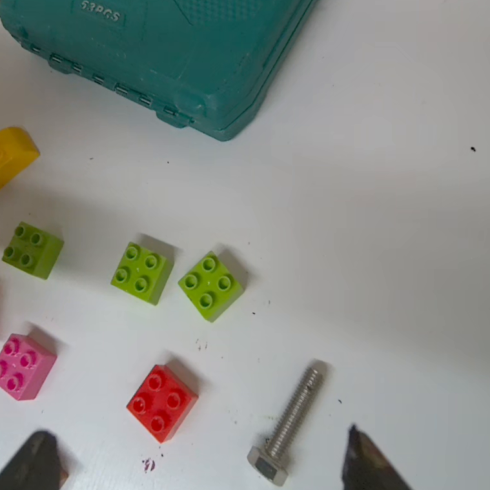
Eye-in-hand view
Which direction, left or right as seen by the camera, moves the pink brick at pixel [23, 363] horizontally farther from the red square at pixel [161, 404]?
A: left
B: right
A: left

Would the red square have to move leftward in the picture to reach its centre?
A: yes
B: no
B: no

